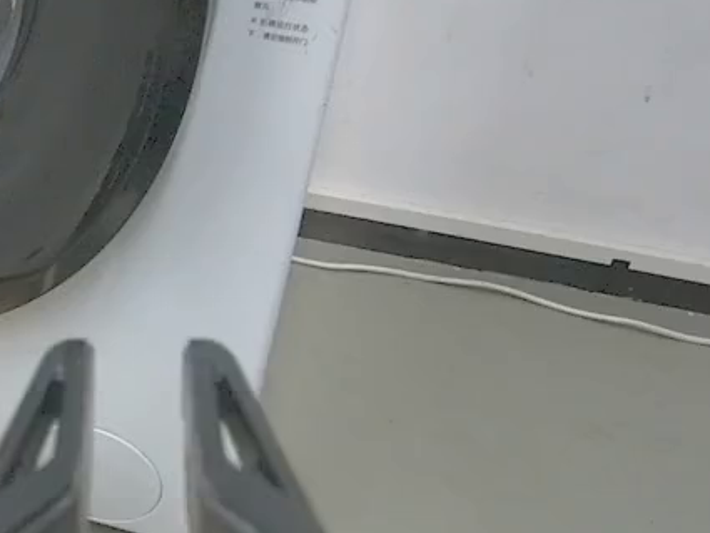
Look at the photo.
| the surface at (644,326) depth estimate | 110.1cm |
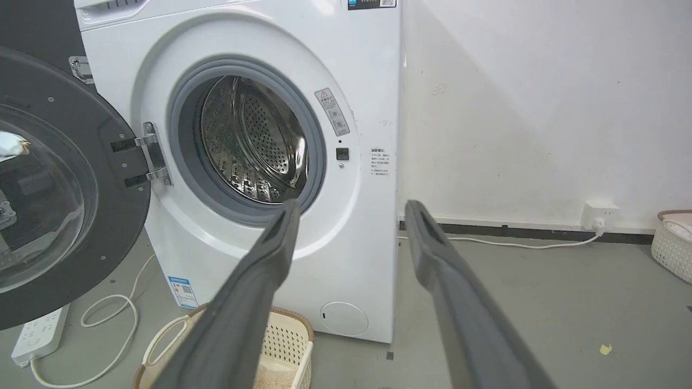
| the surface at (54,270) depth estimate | 45.8cm |
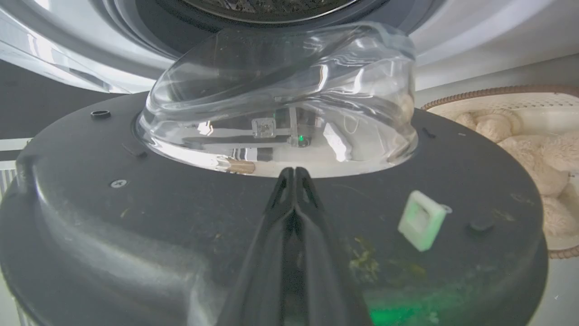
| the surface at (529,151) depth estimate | 34.0cm |
